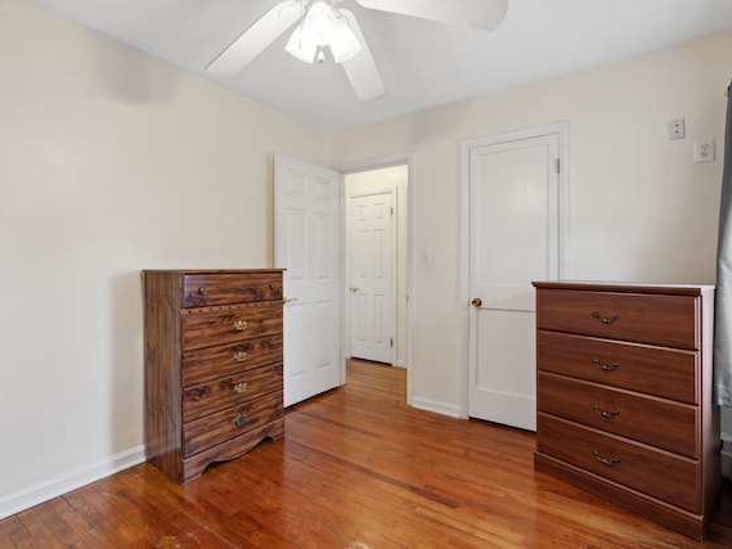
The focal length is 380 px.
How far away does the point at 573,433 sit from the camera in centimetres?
197

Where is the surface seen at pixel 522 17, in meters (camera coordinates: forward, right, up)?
(1.91, 0.78, 1.28)

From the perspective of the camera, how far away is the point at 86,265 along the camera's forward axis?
2.00 m

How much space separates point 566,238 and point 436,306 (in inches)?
39.9

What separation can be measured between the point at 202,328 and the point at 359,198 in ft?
9.29

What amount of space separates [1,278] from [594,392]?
112 inches

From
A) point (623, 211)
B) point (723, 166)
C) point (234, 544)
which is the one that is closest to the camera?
point (234, 544)

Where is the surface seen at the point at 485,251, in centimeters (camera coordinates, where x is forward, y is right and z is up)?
(273, 85, 17)

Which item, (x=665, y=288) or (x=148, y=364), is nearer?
(x=665, y=288)

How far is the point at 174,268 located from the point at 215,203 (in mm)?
522

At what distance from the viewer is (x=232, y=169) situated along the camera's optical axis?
272 cm

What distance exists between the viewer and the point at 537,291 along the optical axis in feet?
6.94

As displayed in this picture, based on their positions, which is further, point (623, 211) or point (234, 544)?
point (623, 211)

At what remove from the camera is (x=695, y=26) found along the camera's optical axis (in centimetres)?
196

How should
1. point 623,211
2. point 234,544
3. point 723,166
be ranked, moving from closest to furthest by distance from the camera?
point 234,544 → point 723,166 → point 623,211

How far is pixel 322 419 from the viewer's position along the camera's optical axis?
2797 mm

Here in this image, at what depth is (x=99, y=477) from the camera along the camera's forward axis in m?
2.02

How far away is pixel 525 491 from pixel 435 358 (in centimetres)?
117

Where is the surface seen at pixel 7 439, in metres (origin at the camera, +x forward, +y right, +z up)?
(1.74, -1.64, -0.75)

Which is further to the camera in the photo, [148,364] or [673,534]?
[148,364]

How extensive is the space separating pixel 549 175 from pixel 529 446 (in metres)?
1.72

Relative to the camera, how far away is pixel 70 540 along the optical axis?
157 cm

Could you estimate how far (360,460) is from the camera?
2.20 metres
